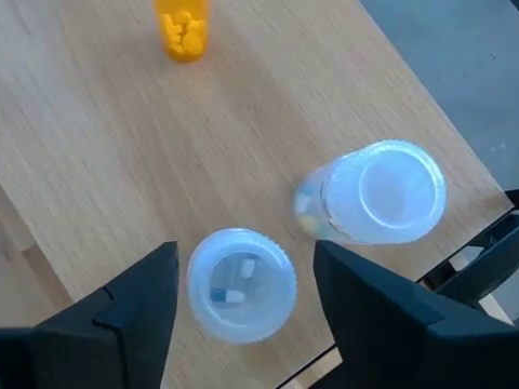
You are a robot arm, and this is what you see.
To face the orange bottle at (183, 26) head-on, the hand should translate 0.027 meters to the left and 0.072 meters up.
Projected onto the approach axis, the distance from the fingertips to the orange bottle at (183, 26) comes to 0.083 meters.
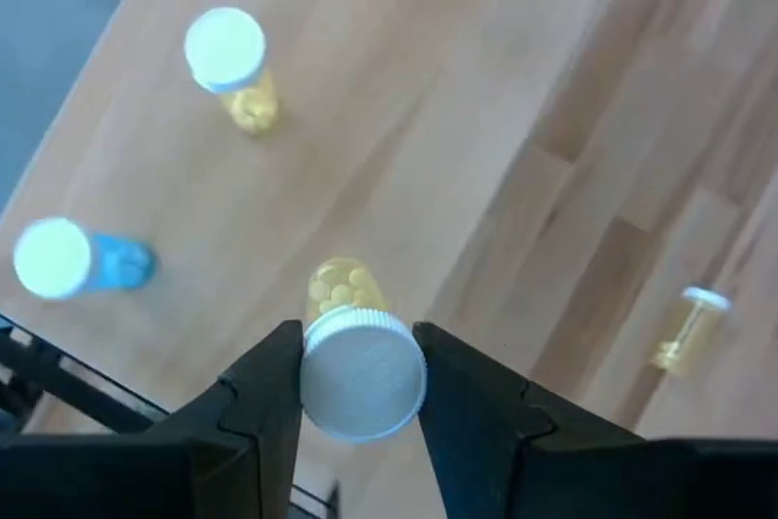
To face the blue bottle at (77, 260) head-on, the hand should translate 0.092 meters to the left and 0.004 meters up.
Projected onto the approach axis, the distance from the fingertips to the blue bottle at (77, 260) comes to 0.048 meters.
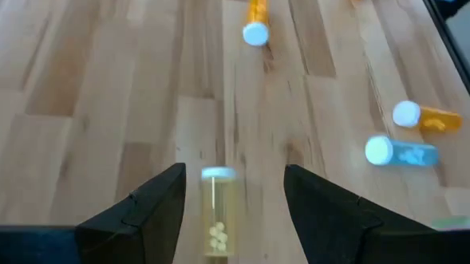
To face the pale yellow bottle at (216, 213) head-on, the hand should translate 0.010 meters to the left and 0.077 meters down.
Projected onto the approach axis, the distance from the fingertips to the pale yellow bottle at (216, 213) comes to 0.075 meters.
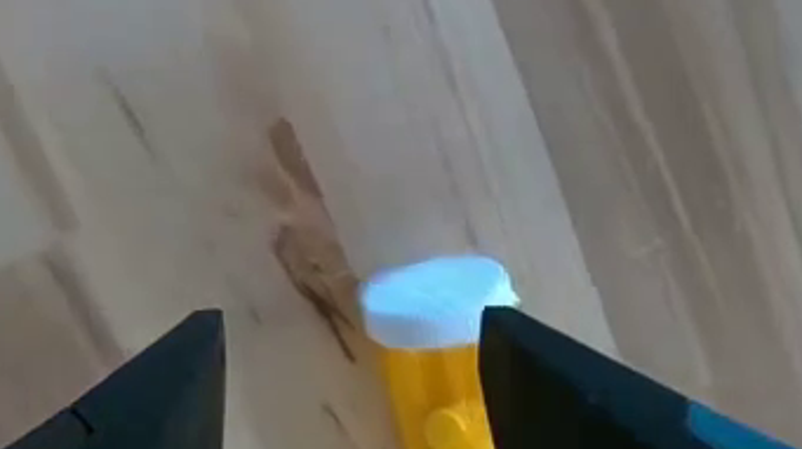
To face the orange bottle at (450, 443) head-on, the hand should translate 0.019 meters to the right and 0.037 meters down.
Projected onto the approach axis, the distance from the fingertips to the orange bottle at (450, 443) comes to 0.024 meters.
